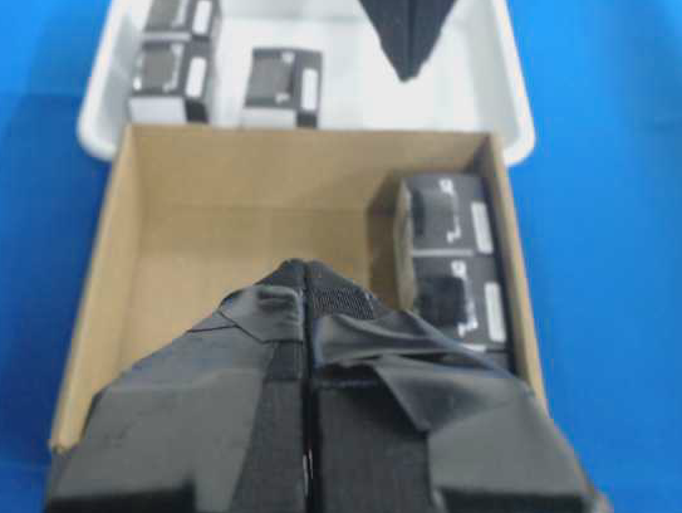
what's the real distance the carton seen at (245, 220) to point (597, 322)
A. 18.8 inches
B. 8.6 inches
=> B.
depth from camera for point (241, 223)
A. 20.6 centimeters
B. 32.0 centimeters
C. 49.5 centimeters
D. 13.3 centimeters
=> C.
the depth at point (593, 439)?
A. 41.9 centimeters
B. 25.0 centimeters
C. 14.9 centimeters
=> A.
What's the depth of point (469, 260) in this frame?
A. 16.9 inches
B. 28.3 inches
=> A.
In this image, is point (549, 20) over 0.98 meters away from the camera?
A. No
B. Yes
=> A.
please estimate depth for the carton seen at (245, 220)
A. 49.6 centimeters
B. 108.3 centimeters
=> A.
